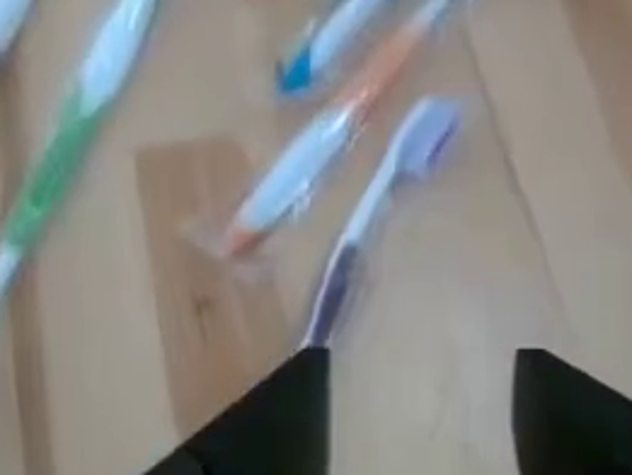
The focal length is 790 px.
the spot at [93, 451] depth (from camera) = 9.0 inches
distant one of the spot at [601, 468], the spot at [253, 330] = The spot at [253, 330]
camera depth of the brushes @ [303, 163] = 10.5 inches
Euclidean the spot at [253, 330]–the brushes @ [303, 163] = 2.3 inches
the spot at [124, 255] camera depth = 10.0 inches
